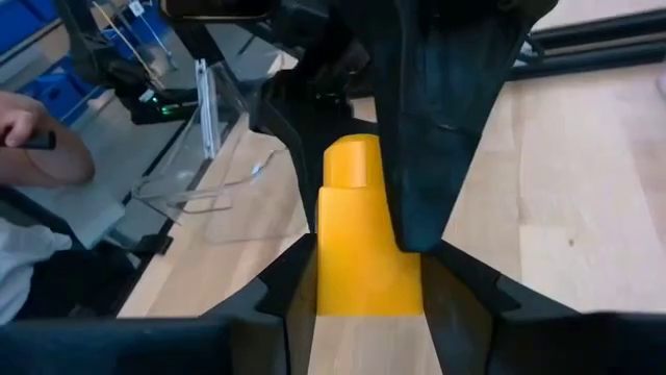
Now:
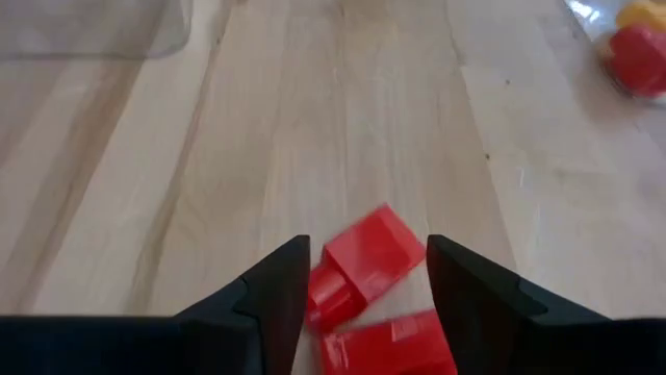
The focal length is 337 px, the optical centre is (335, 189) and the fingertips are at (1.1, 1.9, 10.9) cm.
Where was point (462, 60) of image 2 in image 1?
[523, 220]
